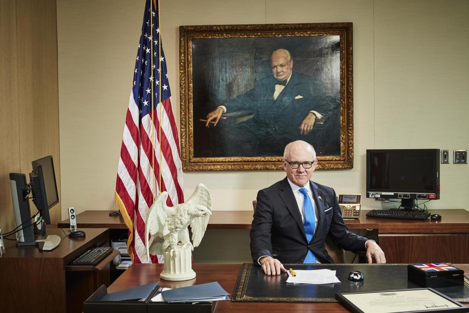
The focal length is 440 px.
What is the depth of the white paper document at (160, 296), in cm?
168.0
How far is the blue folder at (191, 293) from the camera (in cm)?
170.0
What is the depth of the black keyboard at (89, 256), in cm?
277.1
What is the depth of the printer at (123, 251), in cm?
371.5
